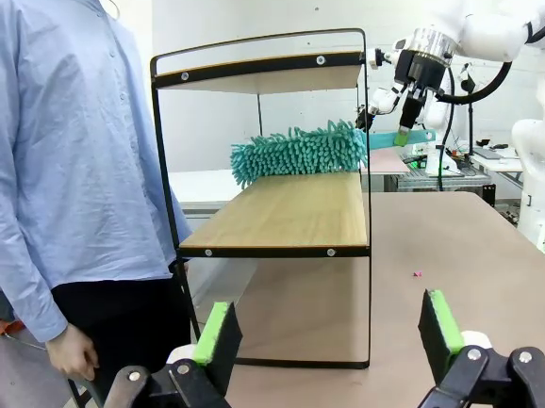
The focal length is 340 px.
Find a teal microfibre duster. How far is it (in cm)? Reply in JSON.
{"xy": [336, 149], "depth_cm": 61.8}
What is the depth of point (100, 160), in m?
0.446
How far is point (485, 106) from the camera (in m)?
3.221
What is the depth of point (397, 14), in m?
3.074
